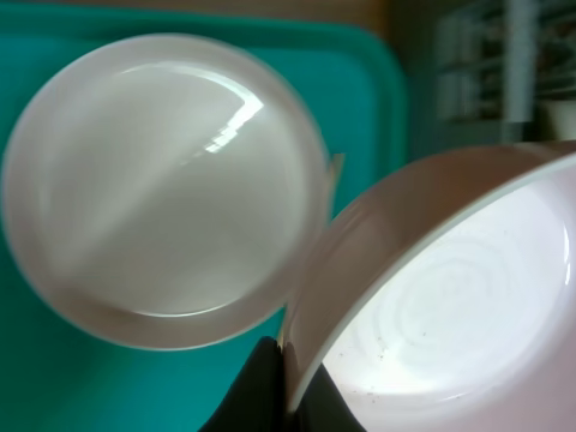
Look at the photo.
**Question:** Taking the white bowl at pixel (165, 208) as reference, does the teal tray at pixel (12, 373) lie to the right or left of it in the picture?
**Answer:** Left.

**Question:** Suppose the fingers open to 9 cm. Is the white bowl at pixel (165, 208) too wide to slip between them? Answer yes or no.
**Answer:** Yes.

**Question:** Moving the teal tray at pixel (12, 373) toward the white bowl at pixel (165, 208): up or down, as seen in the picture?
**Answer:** Up.

